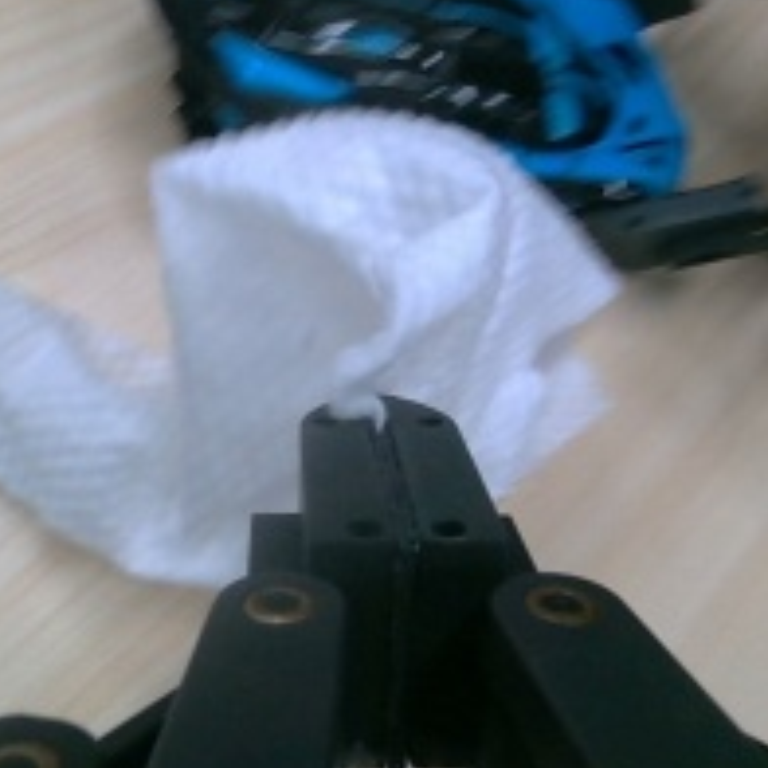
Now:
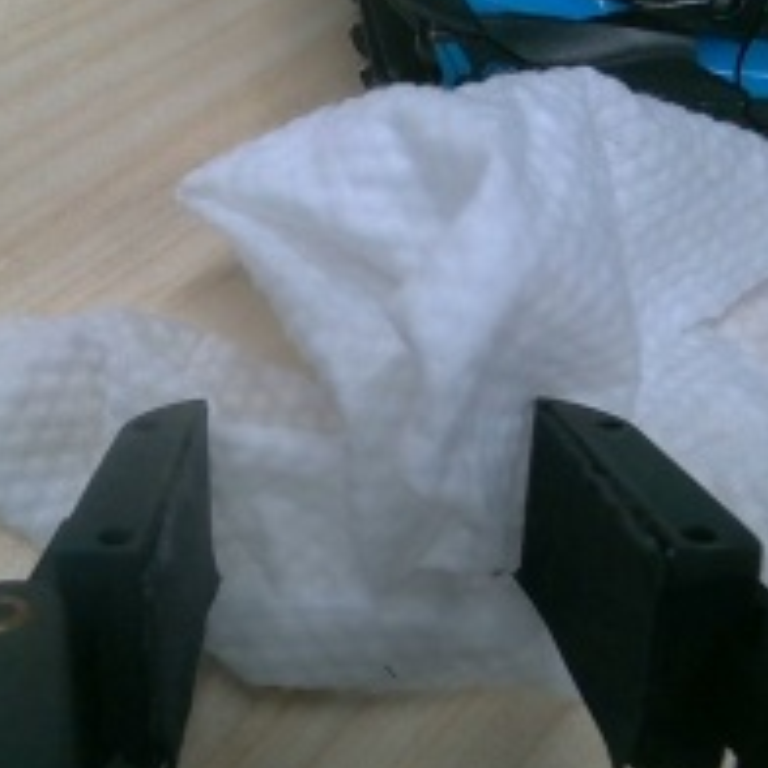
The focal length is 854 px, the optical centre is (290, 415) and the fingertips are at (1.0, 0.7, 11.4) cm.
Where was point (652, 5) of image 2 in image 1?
[373, 95]
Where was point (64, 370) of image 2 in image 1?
out of view
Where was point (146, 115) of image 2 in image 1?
[10, 123]
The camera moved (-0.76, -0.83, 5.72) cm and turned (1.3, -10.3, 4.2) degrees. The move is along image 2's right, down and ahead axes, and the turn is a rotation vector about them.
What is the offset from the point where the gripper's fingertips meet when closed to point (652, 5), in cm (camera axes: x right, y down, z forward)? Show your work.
Match in image 1: (373, 95)
Lens distortion: small
Corrected for the turn = (373, 95) rotated by (-1.3, 10.3, -4.2) degrees = (507, 96)
Shift in x = 507 − 652 = -145 px
Pixels from centre = 507 − 290 = 217 px
Depth = (focal length × move right − pixels from centre × move ahead) / shift = (854 × (-0.76) − 217 × 5.72) / (-145) = (-649.04 − 1241.24) / (-145) = -1890.28 / (-145) = 13.0 cm
Right of the camera = (x − centre x) × depth / focal length = (652 − 290) × 13.0 / 854 = 5.5 cm
Down from the camera = (y − centre y) × depth / focal length = (5 − 415) × 13.0 / 854 = -6.2 cm
Offset = (right, down, depth) − fingertips = (5.5, -6.2, 13.0) − (1.0, 0.7, 11.4) = (4.5, -6.9, 1.6) cm
Between the fingers? no
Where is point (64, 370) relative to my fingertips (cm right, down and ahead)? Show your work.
Match in image 1: out of view, so can't triangulate
Estimated depth ≈ 11.9 cm
Right of the camera = (x − centre x) × depth / focal length = (64 − 290) × 11.9 / 854 = -3.1 cm
Down from the camera = (y − centre y) × depth / focal length = (370 − 415) × 11.9 / 854 = -0.6 cm
Offset = (right, down, depth) − fingertips = (-3.1, -0.6, 11.9) − (1.0, 0.7, 11.4) = (-4.1, -1.3, 0.5) cm
Between the fingers? maybe
